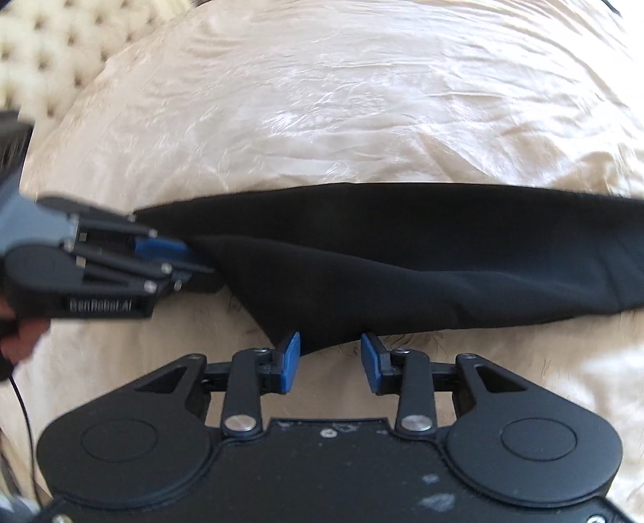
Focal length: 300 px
> Next: depth of pixel (228, 66) minus depth of pixel (299, 312). Answer in cm. Round it.
31
> Which one is more distant from the lens: pixel (318, 478) or pixel (259, 229)?
pixel (259, 229)
> What's the depth to pixel (214, 99) in cm? Round it.
41
> how far away is pixel (397, 301) from the camera in this shot
Answer in cm. Round it.
16
> Can you tell how far pixel (356, 160) is from the camera in cm? Round it.
27
